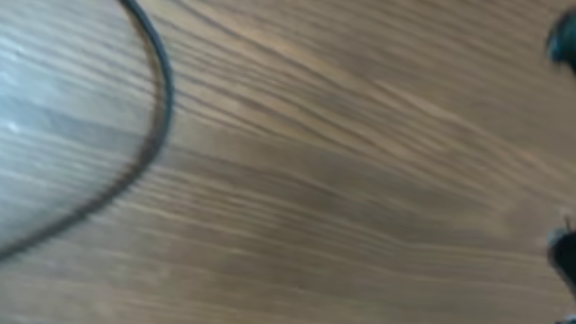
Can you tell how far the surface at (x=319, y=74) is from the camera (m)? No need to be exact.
The depth is 0.36 m.
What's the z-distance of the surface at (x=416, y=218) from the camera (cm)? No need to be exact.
Close to 41 cm.
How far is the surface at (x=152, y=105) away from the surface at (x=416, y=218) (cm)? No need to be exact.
Looks like 20 cm.
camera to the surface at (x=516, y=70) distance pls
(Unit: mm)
Depth: 484 mm.
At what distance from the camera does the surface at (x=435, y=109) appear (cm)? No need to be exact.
The depth is 43 cm.
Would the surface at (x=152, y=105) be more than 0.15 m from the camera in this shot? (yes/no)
yes
